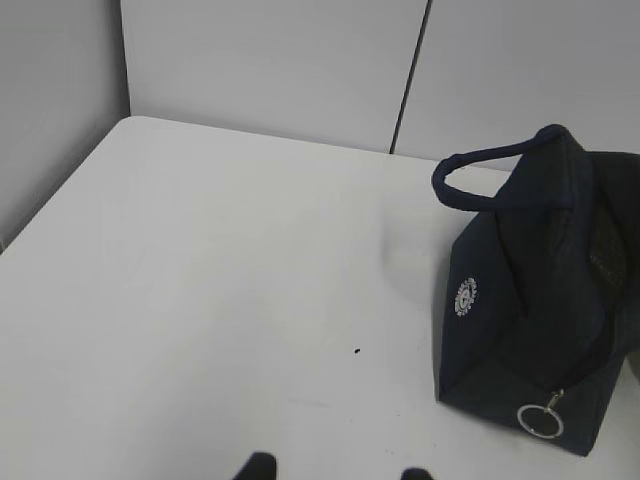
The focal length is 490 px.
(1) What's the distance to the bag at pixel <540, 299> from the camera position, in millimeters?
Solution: about 307 millimeters
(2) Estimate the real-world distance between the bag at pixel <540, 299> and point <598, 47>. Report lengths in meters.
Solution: about 0.365 meters
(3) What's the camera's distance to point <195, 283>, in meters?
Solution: about 0.428 meters
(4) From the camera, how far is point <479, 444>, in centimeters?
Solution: about 35.7 centimeters
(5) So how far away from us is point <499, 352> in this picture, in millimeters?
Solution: about 321 millimeters
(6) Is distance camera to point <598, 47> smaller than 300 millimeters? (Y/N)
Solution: N
